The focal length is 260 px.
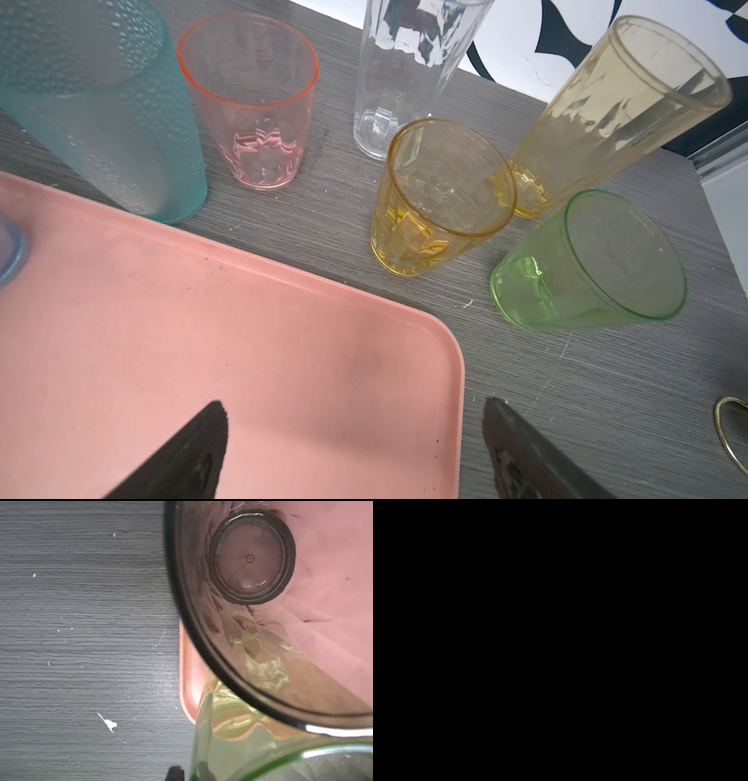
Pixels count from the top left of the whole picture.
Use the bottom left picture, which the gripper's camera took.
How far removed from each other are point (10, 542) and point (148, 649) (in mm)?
125

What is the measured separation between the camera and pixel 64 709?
22.3 centimetres

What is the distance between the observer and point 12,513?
0.185 meters

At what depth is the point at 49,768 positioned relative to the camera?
23.9cm

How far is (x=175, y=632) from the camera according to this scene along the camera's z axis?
7.97 inches

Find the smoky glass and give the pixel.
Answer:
(250, 559)

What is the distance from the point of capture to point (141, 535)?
0.608 feet

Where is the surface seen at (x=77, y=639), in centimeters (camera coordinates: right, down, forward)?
(-8.7, -0.1, 20.7)

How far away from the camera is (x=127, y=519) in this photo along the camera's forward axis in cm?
18.3

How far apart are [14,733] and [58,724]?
0.041 meters

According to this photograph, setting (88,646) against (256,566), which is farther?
(88,646)

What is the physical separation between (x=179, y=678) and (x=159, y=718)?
4.4 cm

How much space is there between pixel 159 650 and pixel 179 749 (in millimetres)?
87

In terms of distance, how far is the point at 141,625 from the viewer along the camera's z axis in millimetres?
202

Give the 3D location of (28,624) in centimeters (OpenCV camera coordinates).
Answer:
(-12.5, -1.2, 20.5)

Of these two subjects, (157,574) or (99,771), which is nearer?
(157,574)

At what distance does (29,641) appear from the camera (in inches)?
8.20

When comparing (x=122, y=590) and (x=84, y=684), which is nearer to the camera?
(x=122, y=590)
